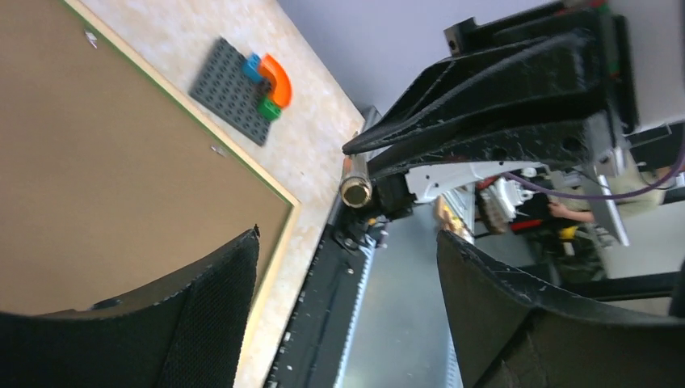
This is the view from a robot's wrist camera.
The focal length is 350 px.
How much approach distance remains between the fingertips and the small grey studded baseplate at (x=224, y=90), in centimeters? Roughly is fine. 36
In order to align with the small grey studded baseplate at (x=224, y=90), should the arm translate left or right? left
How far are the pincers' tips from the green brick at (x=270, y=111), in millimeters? 448
